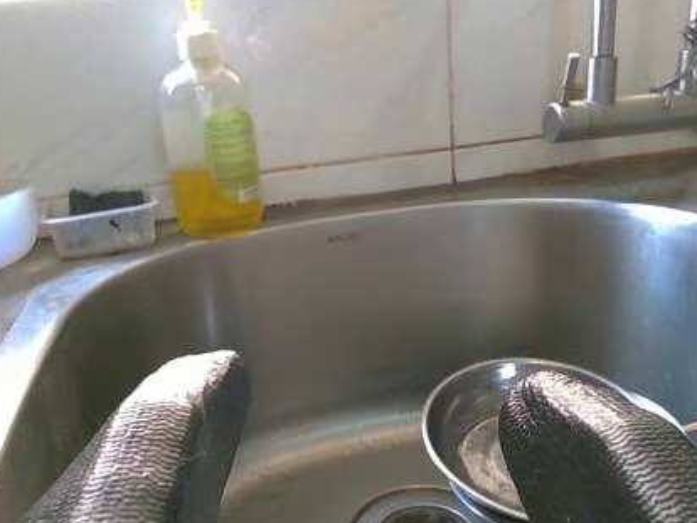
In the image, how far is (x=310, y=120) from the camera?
0.610 meters

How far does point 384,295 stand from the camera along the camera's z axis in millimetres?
595

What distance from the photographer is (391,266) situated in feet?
1.941

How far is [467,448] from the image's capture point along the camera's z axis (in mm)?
498

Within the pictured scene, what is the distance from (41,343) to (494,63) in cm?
46.4

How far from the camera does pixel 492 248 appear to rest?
593 millimetres

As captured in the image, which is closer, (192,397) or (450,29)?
(192,397)

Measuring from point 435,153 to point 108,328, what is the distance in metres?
0.343

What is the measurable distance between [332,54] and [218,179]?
0.159m

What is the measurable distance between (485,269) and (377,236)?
0.324ft

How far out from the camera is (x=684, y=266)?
19.92 inches

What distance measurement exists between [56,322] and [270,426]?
0.236m

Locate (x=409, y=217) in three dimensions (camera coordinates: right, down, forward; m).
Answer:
(0.052, -0.037, 0.590)

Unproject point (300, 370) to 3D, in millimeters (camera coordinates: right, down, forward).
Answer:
(-42, 95, 585)

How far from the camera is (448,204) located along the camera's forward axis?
59.9 cm

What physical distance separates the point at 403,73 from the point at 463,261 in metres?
0.176

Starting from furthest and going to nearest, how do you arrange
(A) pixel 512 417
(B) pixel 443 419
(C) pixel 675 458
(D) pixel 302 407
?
(D) pixel 302 407 → (B) pixel 443 419 → (A) pixel 512 417 → (C) pixel 675 458

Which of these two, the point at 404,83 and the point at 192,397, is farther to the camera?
the point at 404,83

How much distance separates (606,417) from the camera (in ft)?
0.266

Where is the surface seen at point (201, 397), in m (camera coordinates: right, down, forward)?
(-0.017, 0.016, 0.079)

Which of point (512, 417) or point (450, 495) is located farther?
point (450, 495)

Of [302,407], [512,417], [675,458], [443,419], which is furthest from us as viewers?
[302,407]

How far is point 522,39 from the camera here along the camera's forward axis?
637 millimetres
